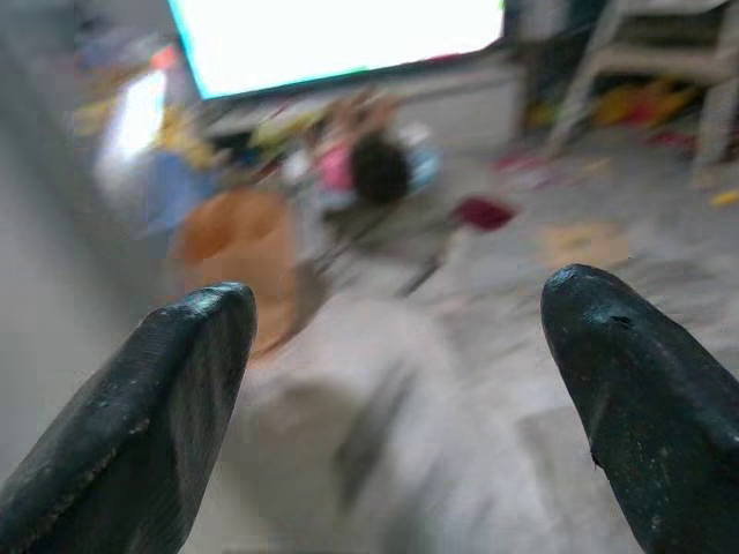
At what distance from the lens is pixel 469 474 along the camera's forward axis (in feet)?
2.853

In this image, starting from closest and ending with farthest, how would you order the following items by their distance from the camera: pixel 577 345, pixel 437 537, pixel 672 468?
pixel 672 468, pixel 577 345, pixel 437 537

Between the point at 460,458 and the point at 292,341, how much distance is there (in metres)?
0.493

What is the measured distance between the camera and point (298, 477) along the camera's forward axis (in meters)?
0.892

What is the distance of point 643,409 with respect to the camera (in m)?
0.067

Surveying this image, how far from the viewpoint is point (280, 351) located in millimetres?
1141

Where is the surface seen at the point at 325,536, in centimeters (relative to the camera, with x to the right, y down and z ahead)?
(-8.6, 45.6, 82.2)

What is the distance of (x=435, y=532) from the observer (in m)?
0.812

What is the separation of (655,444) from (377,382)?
99.4 cm

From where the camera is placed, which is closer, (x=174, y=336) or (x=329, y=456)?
(x=174, y=336)

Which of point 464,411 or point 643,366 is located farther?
point 464,411

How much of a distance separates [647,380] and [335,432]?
944mm

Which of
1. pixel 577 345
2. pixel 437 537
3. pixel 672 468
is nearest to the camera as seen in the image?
pixel 672 468

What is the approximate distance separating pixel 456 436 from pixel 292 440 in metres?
0.327

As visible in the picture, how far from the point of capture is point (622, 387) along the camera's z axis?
0.234 feet

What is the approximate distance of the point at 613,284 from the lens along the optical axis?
0.277 feet

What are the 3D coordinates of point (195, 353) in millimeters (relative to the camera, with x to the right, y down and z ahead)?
(-26, 11, 70)

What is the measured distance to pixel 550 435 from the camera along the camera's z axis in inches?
35.69

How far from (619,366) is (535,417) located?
95.0 cm

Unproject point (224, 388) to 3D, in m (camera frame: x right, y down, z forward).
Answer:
(-0.027, 0.020, 0.084)

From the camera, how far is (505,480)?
856 mm

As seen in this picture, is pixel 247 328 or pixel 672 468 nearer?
pixel 672 468

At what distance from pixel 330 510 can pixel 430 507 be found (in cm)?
17.9
